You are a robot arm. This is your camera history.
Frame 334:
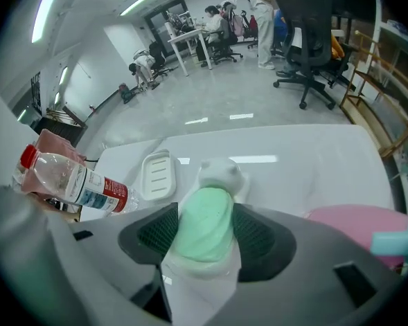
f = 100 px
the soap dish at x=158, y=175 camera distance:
20.7 centimetres
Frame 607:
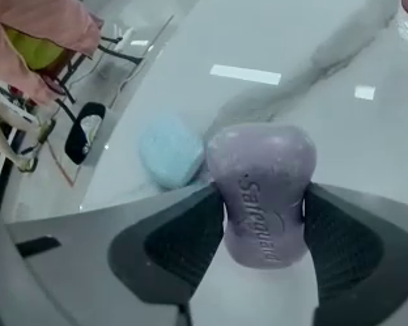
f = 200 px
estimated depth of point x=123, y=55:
110.9 centimetres
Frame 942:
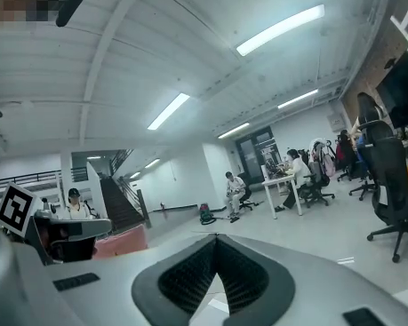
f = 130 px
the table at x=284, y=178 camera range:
204.4 centimetres
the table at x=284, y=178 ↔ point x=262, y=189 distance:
354.4 centimetres
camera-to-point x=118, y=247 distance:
95.0 centimetres
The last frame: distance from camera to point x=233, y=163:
512.2 centimetres
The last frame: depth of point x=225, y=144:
537.5 centimetres
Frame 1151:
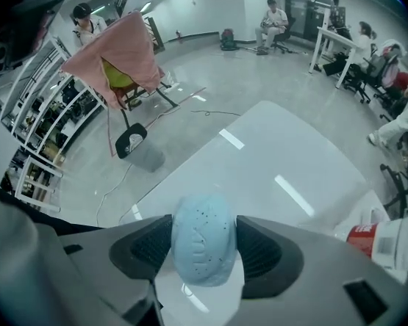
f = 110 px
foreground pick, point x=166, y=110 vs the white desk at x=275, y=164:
the white desk at x=275, y=164
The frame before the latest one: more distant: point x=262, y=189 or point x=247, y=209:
point x=262, y=189
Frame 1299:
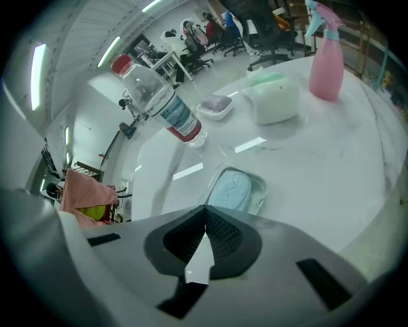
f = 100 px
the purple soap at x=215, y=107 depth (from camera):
21.8 centimetres
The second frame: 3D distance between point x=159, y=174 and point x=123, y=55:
121.7 centimetres
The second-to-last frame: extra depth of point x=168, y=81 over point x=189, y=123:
55.0 centimetres
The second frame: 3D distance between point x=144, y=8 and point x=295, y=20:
194.7 centimetres
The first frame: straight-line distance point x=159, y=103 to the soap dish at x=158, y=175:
163.1 centimetres
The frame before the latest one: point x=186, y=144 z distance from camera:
81.9 centimetres
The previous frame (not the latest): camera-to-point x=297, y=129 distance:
21.1 centimetres
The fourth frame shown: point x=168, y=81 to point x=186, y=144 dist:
136.3 centimetres
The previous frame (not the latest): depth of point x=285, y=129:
21.6 centimetres
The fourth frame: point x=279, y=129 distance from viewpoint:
21.9 centimetres
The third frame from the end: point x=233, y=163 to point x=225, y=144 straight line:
88.9 centimetres
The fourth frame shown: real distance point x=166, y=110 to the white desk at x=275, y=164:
120.1 centimetres
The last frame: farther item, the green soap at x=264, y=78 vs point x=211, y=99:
point x=211, y=99
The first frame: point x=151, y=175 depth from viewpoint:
20.9 centimetres
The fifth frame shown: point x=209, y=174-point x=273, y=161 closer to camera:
point x=273, y=161
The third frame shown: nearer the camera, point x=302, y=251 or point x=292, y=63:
point x=302, y=251
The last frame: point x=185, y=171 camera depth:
23.7 centimetres
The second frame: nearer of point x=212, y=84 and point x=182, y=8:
point x=212, y=84
